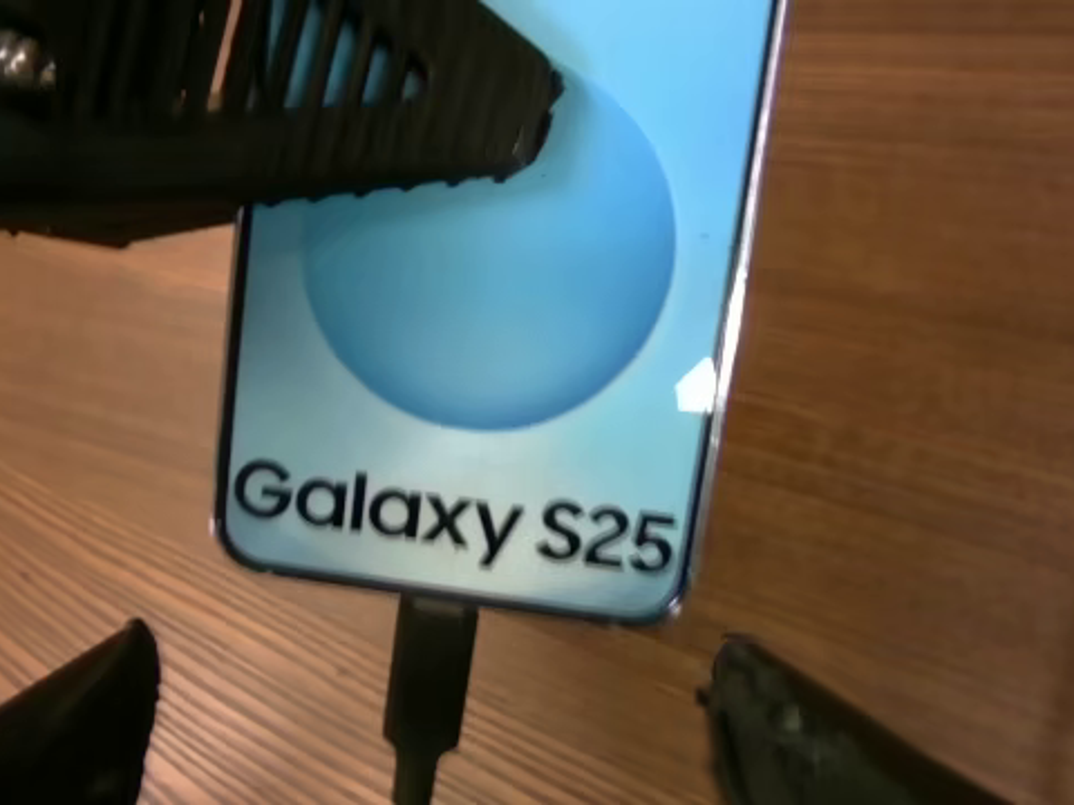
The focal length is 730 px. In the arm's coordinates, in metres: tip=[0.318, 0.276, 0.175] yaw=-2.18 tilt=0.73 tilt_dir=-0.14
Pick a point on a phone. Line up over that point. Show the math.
Phone: at (482, 336)
Where the gripper would land: (474, 651)
Error right in the image ≈ 0.007 m
Error up in the image ≈ 0.045 m
Image right, in the arm's axes = (cos(yaw), sin(yaw)) = (cos(-2.18), sin(-2.18)) = (-0.572, -0.820)
Image up, in the arm's axes = (-sin(yaw), cos(yaw)) = (0.820, -0.572)
Move = error right × image right + error up × image up = 0.007 × (-0.572, -0.820) + 0.045 × (0.820, -0.572) = (0.033, -0.031) m
Goal = tip + move = (0.318, 0.276) + (0.033, -0.031) = (0.351, 0.245) m
Length of the move = √(0.033² + (-0.031)²) = 0.045 m
Lined up before moving (within 0.02 m)? 0.045 ≥ 0.02, so no
